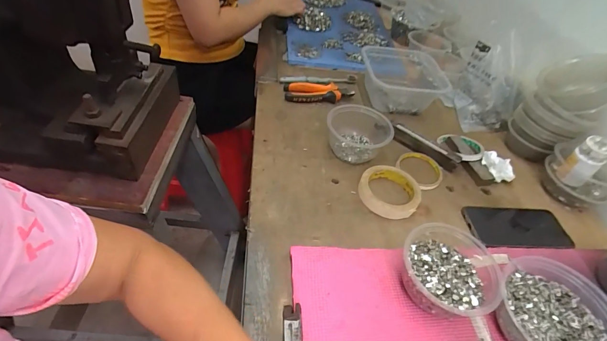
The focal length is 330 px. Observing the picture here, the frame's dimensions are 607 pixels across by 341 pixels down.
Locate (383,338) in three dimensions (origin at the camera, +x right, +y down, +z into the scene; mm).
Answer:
(92, 194, 382)

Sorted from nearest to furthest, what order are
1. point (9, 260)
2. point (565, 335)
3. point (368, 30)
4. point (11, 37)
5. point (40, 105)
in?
point (9, 260) → point (565, 335) → point (11, 37) → point (40, 105) → point (368, 30)

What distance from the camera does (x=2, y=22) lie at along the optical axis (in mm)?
424

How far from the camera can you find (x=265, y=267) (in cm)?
43.5

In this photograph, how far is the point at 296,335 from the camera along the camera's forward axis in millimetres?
366

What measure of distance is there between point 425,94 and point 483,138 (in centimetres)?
16.8

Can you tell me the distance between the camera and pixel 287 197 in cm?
51.0

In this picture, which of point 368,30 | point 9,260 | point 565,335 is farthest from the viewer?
point 368,30

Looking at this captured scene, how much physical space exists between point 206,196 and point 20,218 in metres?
0.700

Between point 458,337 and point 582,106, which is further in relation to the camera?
point 582,106

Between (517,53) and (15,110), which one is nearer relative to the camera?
(15,110)

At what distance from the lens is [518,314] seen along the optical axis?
1.207 feet

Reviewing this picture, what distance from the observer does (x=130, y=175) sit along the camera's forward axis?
53.0cm

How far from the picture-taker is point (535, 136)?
628 mm

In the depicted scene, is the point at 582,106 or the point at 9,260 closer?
the point at 9,260

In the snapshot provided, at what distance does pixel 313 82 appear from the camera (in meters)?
0.726

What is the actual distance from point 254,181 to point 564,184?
1.753 feet

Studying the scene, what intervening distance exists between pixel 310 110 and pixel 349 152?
5.76 inches

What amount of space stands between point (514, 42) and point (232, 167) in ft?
2.930

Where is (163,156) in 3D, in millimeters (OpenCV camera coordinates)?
(-249, -25, 593)

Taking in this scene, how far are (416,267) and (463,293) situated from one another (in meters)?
0.057

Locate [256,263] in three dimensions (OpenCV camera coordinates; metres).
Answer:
(-0.062, 0.122, 0.437)

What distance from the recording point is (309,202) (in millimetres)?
507
